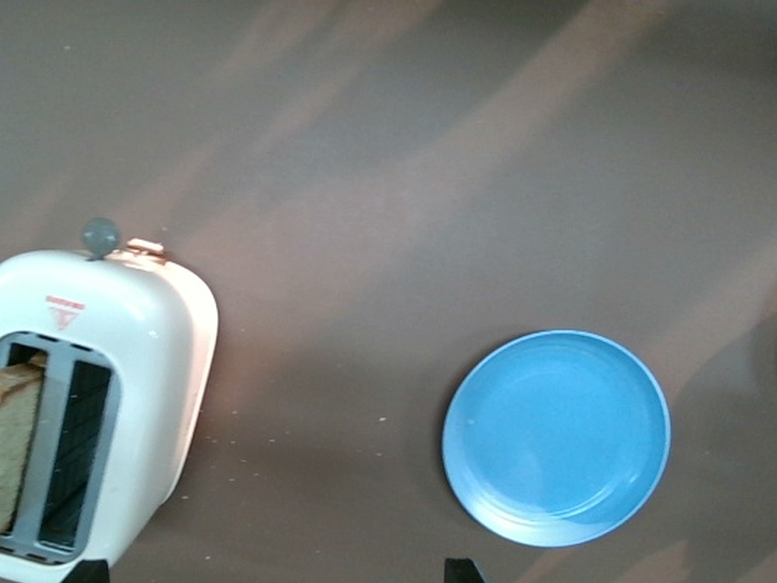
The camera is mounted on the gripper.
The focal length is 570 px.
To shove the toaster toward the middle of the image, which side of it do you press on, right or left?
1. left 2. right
1
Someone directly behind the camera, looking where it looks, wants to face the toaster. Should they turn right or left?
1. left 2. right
1
